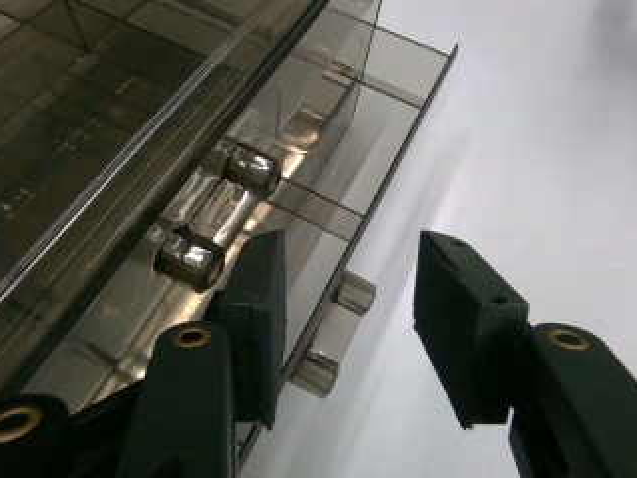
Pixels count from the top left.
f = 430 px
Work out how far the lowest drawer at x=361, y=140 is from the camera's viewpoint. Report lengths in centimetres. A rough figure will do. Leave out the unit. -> 22
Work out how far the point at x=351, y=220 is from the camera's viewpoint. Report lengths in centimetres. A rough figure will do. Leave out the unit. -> 20
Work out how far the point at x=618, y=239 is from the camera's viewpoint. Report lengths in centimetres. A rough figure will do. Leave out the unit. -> 21
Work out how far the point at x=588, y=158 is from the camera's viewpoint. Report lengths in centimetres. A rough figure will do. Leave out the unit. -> 24
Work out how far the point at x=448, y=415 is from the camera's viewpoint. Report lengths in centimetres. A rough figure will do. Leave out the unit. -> 17
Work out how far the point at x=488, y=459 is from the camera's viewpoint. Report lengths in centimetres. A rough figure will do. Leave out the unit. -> 16
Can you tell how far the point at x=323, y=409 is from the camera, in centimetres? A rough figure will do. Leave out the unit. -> 16
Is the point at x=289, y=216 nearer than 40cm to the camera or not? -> yes
